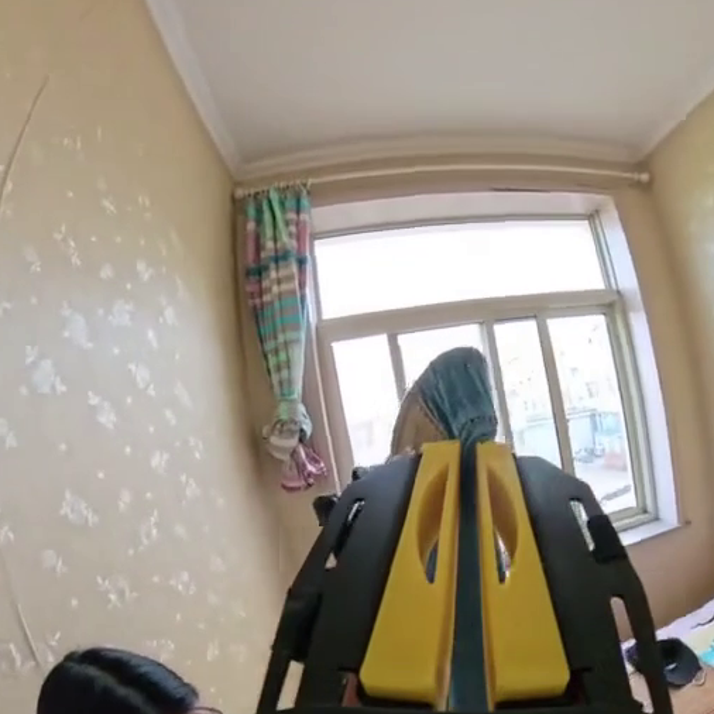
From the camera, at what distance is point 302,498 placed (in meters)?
1.77

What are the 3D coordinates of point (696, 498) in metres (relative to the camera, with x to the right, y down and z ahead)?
(1.904, 0.722, 1.575)

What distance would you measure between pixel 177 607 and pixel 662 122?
10.144ft

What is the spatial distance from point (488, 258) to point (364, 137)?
962mm

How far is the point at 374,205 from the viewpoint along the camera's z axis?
2054 mm

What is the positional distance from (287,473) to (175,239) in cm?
102.4

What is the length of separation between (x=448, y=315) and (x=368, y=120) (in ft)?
3.59

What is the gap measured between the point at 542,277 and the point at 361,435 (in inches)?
55.03

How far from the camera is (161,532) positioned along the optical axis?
0.90 meters

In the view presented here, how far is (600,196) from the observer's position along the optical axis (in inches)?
79.77

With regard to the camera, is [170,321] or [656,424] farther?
[656,424]

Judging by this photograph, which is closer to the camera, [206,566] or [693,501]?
[206,566]

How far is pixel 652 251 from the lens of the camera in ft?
6.34

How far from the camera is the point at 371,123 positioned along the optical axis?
6.243 feet

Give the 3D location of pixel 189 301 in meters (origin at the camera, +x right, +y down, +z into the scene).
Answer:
(-0.587, -0.210, 1.384)

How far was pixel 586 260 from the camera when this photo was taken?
2.21m

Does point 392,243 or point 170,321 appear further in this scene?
point 392,243

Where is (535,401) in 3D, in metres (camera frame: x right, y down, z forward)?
(0.971, 0.220, 2.013)

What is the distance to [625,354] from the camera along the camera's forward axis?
201.5cm

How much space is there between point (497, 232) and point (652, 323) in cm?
106.1

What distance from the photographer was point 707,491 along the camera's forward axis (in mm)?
1574
